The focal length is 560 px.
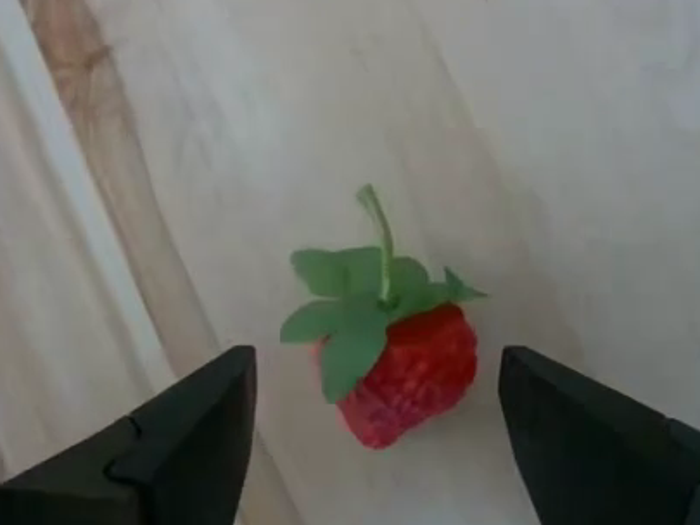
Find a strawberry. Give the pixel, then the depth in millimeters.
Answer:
(400, 368), 104 millimeters

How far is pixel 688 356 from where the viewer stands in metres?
0.13

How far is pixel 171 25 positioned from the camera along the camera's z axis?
0.13m

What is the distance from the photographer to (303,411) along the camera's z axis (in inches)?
4.89

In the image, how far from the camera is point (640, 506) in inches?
2.61

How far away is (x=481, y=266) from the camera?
5.03 inches

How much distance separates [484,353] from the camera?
0.13 metres

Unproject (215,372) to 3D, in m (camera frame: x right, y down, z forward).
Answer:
(-0.022, 0.018, 0.090)

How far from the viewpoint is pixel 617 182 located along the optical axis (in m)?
0.13

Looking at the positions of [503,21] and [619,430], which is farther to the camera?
[503,21]

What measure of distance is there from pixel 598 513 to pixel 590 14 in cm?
11.2

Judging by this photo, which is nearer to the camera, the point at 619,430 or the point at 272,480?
the point at 619,430

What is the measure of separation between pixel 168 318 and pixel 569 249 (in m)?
0.09

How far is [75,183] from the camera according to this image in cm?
13.0

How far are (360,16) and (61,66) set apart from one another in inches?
2.85

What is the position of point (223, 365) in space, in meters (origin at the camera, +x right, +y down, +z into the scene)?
(-0.021, 0.017, 0.093)

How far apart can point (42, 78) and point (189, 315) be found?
0.221ft

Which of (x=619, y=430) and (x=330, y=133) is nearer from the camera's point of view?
(x=619, y=430)
